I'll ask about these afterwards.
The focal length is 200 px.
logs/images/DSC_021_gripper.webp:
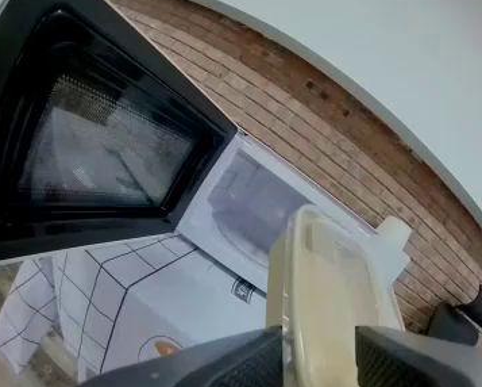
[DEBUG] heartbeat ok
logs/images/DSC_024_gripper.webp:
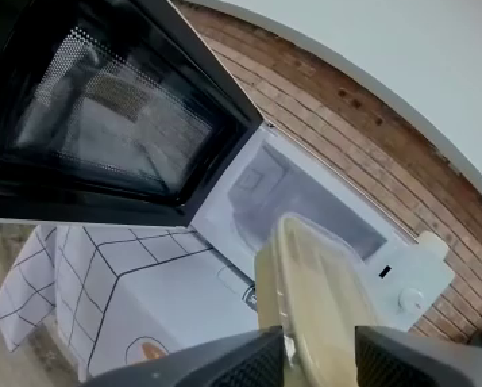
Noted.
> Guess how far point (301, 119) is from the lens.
approximately 800 millimeters
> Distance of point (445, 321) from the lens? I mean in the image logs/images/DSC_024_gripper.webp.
approximately 456 millimeters
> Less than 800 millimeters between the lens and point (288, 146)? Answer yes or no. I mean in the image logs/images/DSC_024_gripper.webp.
yes
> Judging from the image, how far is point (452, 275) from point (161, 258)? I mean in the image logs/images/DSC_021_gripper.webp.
approximately 1246 millimeters
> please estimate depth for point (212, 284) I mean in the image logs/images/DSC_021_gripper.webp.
approximately 365 millimeters
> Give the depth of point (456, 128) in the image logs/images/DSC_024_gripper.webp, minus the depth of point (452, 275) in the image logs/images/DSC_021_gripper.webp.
-160 millimeters
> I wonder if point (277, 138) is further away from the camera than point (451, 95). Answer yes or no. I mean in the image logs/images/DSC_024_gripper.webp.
no
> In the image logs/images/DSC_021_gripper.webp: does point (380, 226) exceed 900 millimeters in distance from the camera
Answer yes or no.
no
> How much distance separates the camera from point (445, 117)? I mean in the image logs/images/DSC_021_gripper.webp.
approximately 525 millimeters
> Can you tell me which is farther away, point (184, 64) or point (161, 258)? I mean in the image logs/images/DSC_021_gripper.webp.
point (184, 64)
